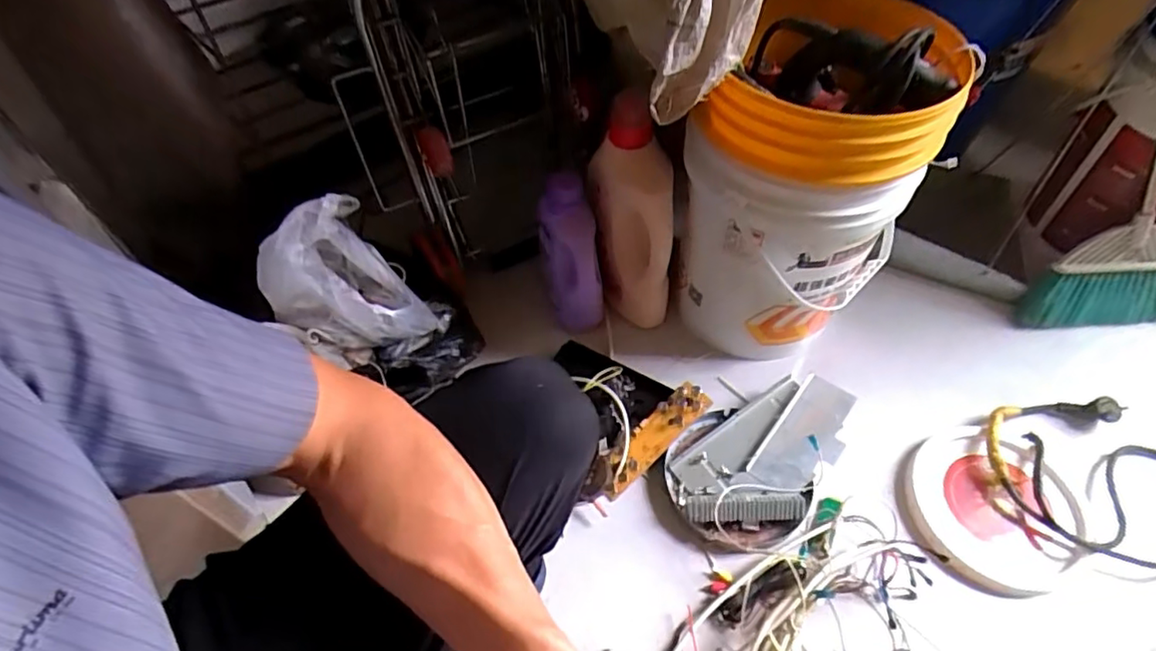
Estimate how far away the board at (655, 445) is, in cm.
87.9
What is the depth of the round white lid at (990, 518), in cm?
82.2
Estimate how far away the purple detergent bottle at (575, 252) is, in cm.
97.0
